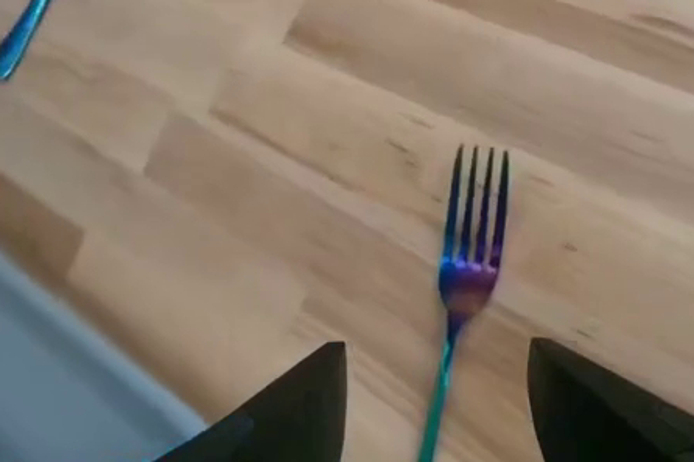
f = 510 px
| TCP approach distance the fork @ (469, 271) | 9.9 cm. |
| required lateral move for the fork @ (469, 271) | Right. |
